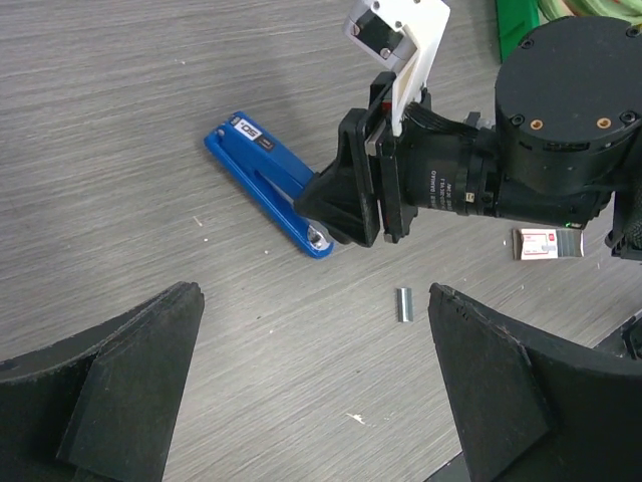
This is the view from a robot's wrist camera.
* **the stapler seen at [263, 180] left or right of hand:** Left.
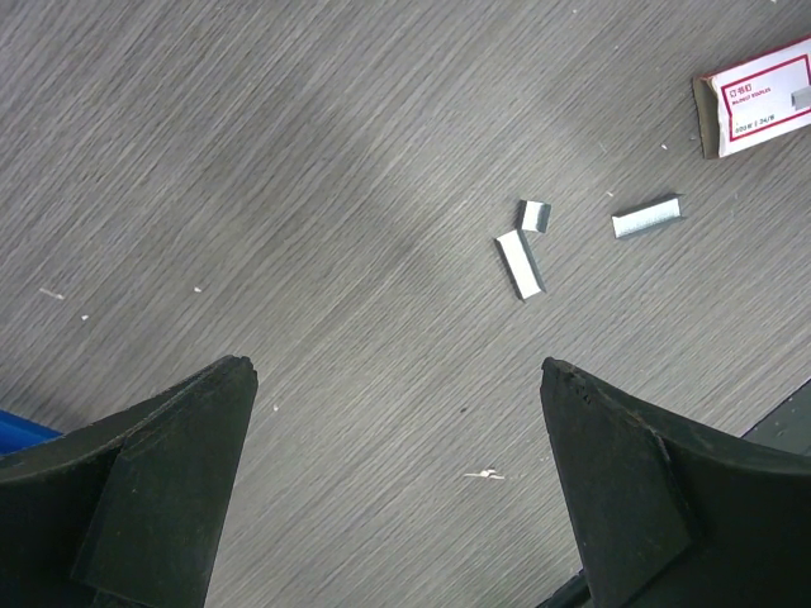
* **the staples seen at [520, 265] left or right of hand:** Right.
